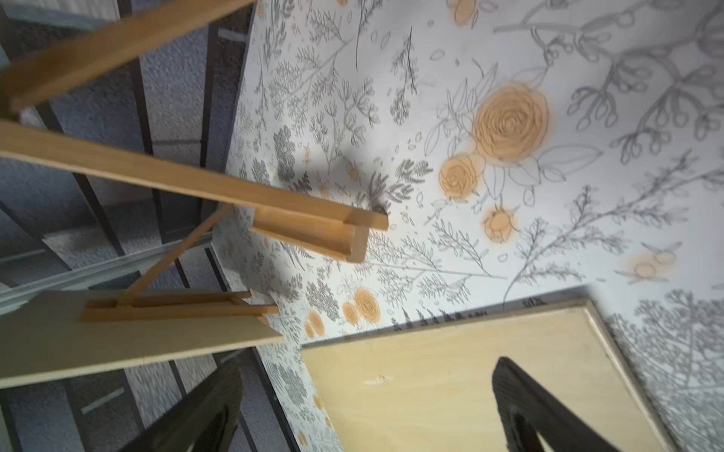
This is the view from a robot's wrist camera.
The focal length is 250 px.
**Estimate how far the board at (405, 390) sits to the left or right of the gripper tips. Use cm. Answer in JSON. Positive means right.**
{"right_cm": 4.2}

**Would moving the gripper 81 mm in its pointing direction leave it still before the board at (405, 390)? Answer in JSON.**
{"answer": true}

